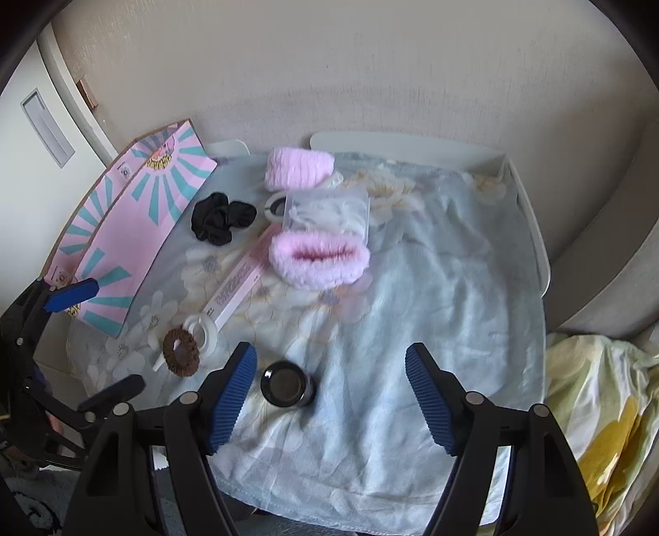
farthest of pixel [264, 412] and pixel [209, 164] = pixel [209, 164]
camera-to-pixel [303, 221] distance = 8.7 in
distance from camera to pixel [392, 192] = 10.2 in
pixel [174, 253] rearward offset from pixel [410, 447] = 4.8 in
pixel [475, 85] range from camera = 7.0 in
real distance pixel [174, 253] to pixel [264, 412] = 8.6 in
